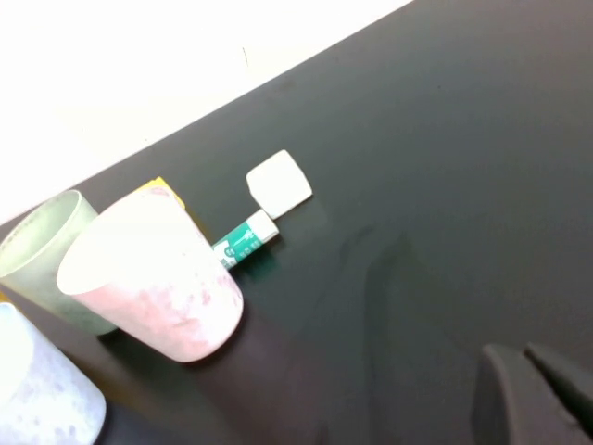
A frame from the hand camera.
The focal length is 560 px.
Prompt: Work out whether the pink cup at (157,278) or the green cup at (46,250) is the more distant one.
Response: green cup

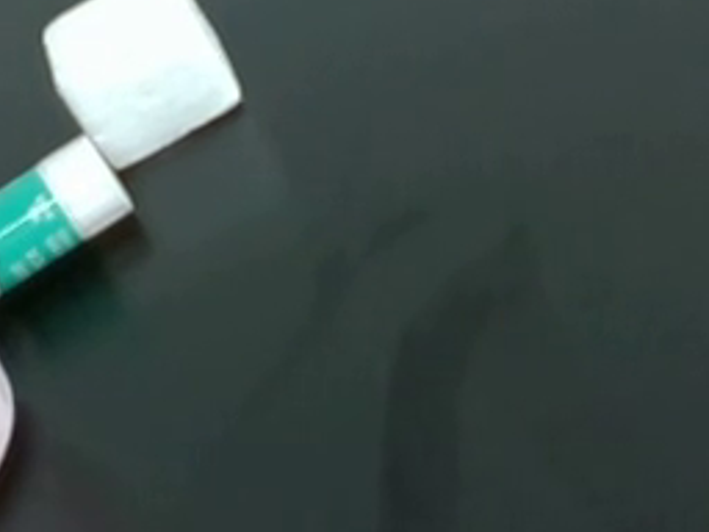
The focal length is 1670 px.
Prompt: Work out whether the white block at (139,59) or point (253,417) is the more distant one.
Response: white block at (139,59)

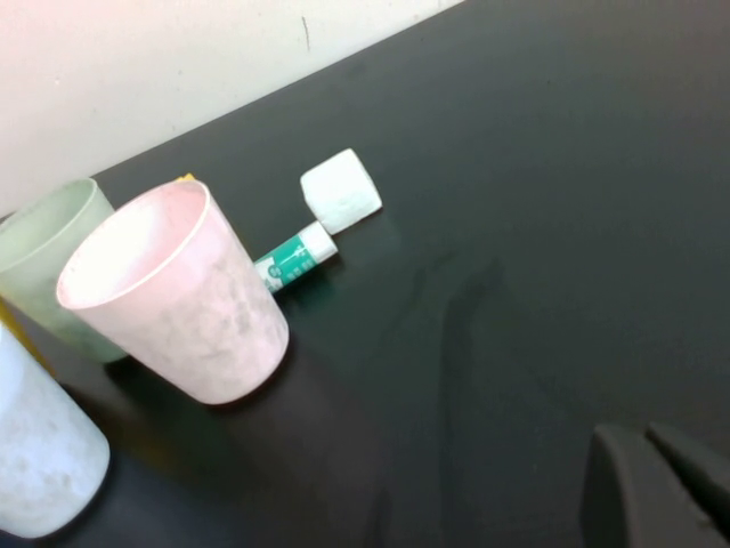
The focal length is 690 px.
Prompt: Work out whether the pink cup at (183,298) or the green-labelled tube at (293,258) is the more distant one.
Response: green-labelled tube

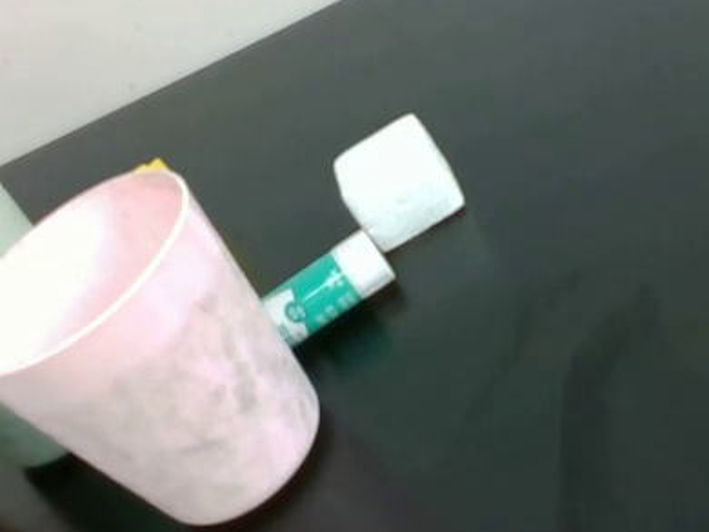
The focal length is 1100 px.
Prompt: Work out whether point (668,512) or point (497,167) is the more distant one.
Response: point (497,167)

